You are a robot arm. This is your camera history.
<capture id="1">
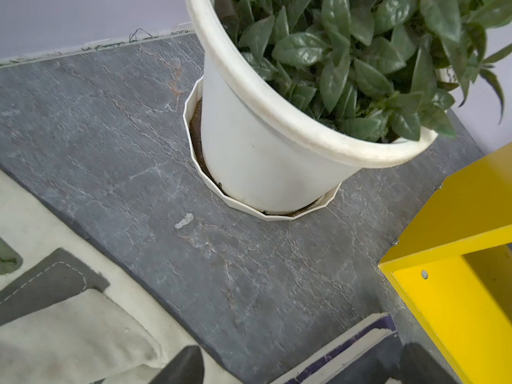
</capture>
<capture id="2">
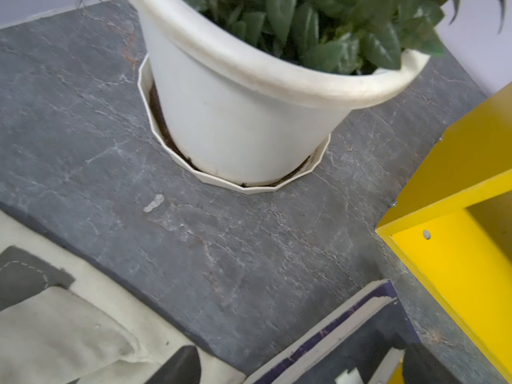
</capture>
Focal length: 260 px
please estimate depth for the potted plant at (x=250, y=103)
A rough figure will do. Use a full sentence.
Along the camera's viewing axis, the potted plant at (x=250, y=103) is 12 centimetres out.

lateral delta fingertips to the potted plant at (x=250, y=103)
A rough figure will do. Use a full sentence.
To be in line with the potted plant at (x=250, y=103), the fingertips should slide 2 centimetres to the left.

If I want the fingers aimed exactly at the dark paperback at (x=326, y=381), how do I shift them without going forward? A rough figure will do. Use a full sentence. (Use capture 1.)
The planar move that aligns the end effector with the dark paperback at (x=326, y=381) is 2 centimetres to the right and 9 centimetres down.

